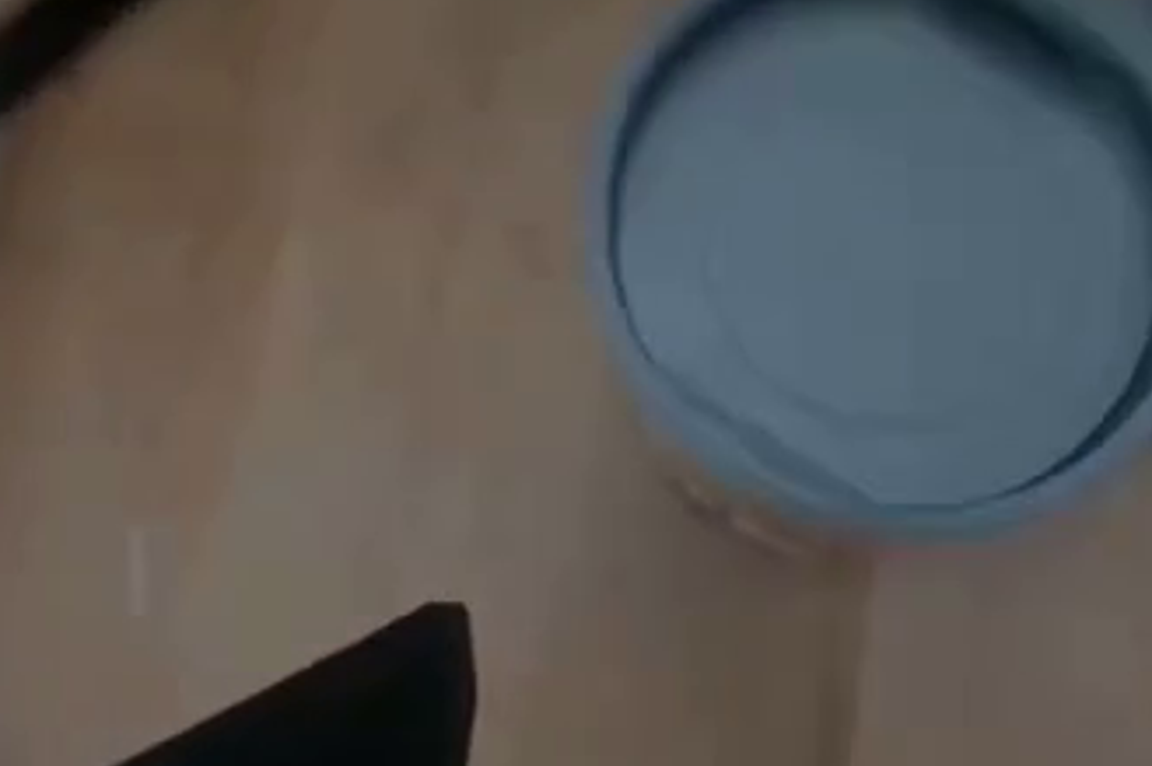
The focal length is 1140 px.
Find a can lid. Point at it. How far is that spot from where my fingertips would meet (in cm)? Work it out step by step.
Where the fingertips would meet: pixel (851, 670), depth ≈ 11.0 cm
Can lid: pixel (898, 229), depth ≈ 11.2 cm
Ahead = object depth − fingertip depth = 11.2 − 11.0 = 0.2 cm
Right of the fingertips ≈ 0.5 cm
Down from the fingertips ≈ -4.3 cm
Straight-line distance = √(ahead² + right² + down²) = √(0.2² + 0.5² + (-4.3)²) = 4.3 cm
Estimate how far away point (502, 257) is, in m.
0.162
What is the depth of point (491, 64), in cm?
16.7
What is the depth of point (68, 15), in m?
0.167
